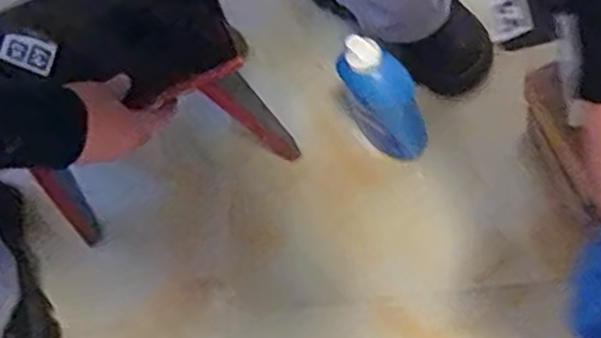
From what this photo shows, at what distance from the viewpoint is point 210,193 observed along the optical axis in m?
0.832

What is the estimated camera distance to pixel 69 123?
0.582 m

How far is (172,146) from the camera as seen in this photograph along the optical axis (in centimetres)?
84.5

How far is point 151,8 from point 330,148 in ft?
0.822

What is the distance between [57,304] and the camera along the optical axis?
83.2 centimetres

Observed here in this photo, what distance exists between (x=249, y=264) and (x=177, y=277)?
82mm

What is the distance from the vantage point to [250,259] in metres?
0.797

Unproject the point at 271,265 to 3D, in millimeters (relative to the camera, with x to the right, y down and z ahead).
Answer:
(-27, 108, 790)

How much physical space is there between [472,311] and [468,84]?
270mm

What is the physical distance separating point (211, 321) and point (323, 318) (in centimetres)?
12.5

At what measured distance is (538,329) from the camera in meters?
0.687

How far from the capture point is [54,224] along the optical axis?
34.00 inches

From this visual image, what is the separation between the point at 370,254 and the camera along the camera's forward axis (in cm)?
77.3

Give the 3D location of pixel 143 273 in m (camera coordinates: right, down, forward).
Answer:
(-0.167, 0.119, 0.831)

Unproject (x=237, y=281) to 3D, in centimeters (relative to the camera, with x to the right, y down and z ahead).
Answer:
(-6.4, 12.6, 79.4)

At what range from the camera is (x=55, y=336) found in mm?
813

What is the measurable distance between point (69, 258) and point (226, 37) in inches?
13.35
